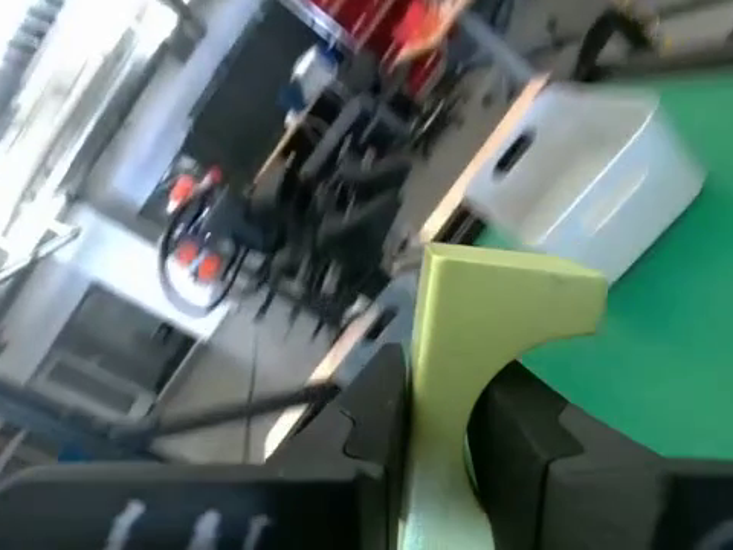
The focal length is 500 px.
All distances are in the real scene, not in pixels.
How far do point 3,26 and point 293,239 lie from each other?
11.975ft

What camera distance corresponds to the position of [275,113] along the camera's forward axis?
3852mm

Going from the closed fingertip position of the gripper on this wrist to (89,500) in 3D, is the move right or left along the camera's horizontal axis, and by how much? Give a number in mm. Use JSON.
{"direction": "left", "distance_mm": 33}

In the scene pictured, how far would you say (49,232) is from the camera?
3923 millimetres

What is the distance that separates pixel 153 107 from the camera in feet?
12.390

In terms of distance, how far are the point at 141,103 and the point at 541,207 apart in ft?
12.950

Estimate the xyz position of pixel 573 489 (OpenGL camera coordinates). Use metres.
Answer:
(0.022, -0.022, -0.050)

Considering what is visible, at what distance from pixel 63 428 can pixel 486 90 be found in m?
3.467

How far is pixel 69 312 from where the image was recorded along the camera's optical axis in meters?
4.108

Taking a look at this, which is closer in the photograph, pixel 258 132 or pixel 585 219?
pixel 585 219

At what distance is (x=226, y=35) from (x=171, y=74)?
502 millimetres

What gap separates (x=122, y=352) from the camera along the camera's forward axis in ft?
14.026

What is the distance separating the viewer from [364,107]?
3.784 meters

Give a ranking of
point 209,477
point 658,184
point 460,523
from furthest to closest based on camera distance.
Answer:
1. point 658,184
2. point 460,523
3. point 209,477

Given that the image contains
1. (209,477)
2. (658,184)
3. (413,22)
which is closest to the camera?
(209,477)

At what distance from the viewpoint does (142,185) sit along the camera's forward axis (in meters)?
3.911

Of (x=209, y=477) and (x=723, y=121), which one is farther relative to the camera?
(x=723, y=121)

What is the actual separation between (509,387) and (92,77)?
431.1cm

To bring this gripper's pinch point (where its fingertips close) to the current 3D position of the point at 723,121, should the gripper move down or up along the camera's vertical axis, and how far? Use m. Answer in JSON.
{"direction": "up", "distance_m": 0.141}

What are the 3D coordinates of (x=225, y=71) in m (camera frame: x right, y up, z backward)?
(-1.068, 1.544, -3.751)

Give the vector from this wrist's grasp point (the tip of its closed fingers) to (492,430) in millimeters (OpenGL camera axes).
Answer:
(6, -4, 34)

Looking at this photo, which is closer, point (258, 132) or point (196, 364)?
point (258, 132)

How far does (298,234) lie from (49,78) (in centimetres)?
393.9

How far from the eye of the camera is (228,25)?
3674 mm

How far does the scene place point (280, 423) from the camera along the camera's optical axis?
2.679 feet

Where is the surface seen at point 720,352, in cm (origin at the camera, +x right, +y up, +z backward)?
(20.9, -4.6, -28.3)

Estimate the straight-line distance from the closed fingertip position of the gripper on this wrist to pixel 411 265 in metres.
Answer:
0.520
